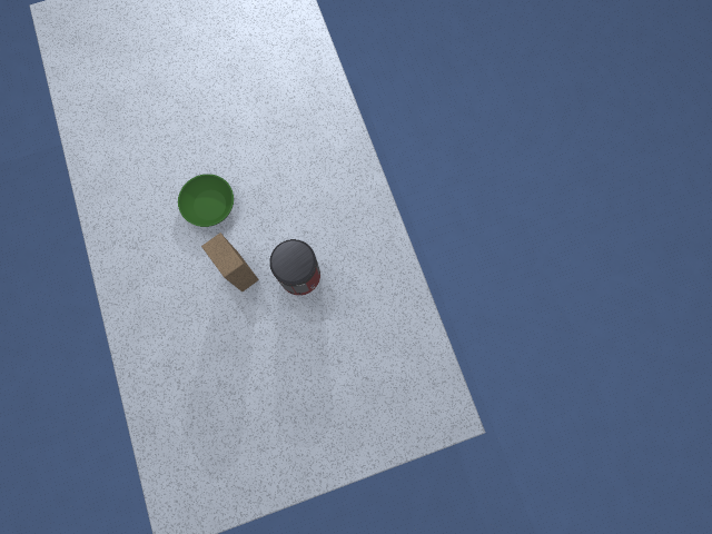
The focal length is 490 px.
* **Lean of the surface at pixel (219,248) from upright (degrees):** 90 degrees
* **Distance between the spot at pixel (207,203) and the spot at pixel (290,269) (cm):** 25 cm
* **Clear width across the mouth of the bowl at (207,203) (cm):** 10 cm
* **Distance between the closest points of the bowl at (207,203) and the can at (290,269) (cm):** 13 cm
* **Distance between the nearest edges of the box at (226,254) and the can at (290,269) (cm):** 4 cm
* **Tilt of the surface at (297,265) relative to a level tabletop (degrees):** 0 degrees
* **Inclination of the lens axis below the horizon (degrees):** 77 degrees
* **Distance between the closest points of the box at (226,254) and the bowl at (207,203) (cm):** 6 cm
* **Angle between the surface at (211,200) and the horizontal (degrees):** 0 degrees
